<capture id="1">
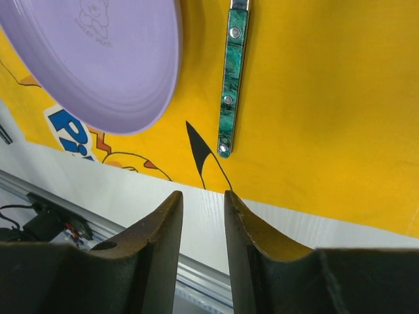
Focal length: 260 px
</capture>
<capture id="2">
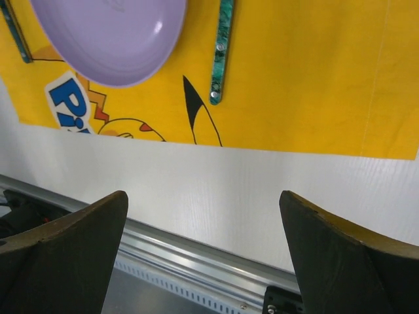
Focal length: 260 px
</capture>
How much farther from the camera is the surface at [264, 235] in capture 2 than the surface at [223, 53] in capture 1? 15.8 cm
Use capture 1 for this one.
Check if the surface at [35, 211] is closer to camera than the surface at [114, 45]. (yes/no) no
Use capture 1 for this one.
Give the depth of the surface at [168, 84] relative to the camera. ~18.9 cm
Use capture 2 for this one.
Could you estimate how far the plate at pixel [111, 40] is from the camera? ~28.5 cm
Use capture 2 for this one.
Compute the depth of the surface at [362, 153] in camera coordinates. ~23.5 cm
